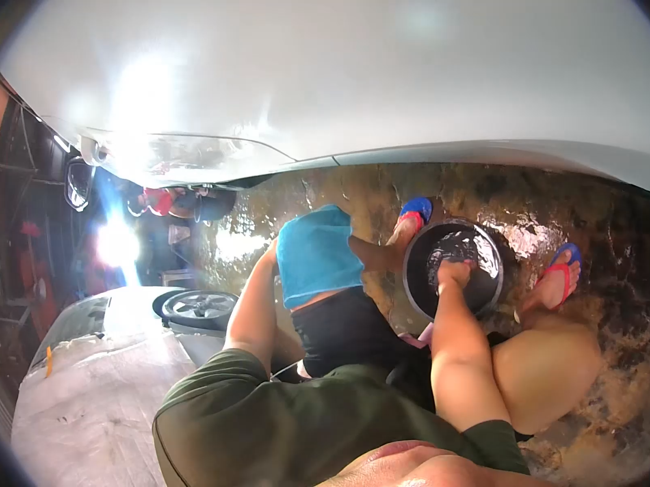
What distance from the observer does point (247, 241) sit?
174.7cm

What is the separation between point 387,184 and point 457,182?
287mm

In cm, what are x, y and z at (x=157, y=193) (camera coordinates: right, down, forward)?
(-151.8, -45.0, 186.7)

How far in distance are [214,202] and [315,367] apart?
1.915 m

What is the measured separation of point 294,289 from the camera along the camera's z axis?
20.23 inches

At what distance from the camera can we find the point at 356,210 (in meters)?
1.038

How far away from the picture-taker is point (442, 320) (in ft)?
1.306

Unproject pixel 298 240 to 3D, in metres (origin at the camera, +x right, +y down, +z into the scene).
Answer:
(-0.054, -0.007, 0.512)

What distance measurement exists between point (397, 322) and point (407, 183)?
517mm

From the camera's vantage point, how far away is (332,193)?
1.139m

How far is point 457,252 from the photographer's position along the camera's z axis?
2.110 feet

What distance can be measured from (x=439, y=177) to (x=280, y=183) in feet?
3.135

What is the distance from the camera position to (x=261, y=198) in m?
1.634

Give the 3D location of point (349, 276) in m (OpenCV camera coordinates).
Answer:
(0.051, 0.070, 0.526)

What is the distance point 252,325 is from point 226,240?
5.812 ft

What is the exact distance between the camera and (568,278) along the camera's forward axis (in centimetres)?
42.3

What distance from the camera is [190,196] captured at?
2048 mm

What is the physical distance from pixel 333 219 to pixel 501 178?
53.6 cm
